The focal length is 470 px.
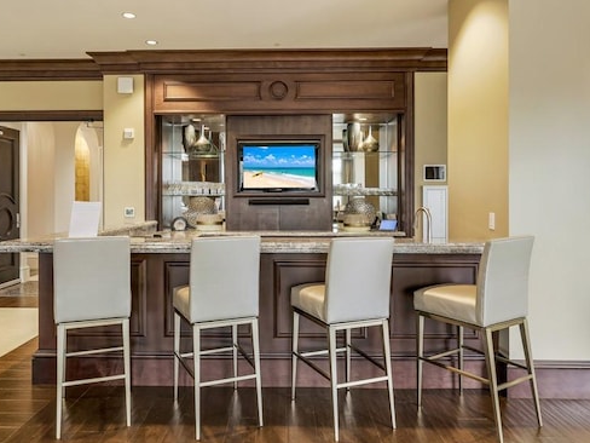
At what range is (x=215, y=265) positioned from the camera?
8.14 ft

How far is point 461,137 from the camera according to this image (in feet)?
11.8

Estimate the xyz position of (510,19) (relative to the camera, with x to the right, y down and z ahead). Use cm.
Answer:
(133, -124, 293)

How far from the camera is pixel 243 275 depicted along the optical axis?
2548 mm

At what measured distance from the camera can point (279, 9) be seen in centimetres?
396

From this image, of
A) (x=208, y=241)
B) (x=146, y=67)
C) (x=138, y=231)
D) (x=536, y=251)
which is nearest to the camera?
(x=208, y=241)

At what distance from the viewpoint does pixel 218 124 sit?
5.44 m

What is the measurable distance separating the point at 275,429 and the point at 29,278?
6164 mm

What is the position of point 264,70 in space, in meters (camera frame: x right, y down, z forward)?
(-0.35, -1.69, 5.19)

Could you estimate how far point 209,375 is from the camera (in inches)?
121

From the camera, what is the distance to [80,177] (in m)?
9.27

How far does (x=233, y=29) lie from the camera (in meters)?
4.43

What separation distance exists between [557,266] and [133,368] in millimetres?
2780

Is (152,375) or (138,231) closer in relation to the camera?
(152,375)

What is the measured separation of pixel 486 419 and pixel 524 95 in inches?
75.8

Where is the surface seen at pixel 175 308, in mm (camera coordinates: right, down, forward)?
(-708, 511, 2756)

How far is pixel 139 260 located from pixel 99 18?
247 cm

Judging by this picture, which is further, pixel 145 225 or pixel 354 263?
pixel 145 225

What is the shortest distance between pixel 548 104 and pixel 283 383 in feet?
7.91

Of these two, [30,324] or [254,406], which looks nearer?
[254,406]

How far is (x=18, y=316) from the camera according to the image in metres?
4.83

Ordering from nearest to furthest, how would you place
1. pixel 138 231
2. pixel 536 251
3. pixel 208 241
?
pixel 208 241 → pixel 536 251 → pixel 138 231

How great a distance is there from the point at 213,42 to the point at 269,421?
12.3 ft
